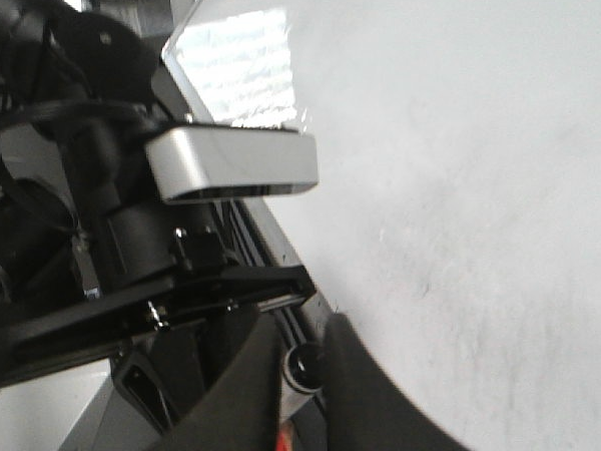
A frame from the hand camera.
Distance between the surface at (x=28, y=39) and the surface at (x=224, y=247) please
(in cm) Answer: 14
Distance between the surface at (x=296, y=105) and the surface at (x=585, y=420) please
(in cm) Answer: 37
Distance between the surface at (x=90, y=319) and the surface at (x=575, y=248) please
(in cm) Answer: 24
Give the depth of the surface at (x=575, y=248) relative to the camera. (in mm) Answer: 267
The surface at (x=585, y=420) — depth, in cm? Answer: 24
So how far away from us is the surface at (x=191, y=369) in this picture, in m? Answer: 0.21
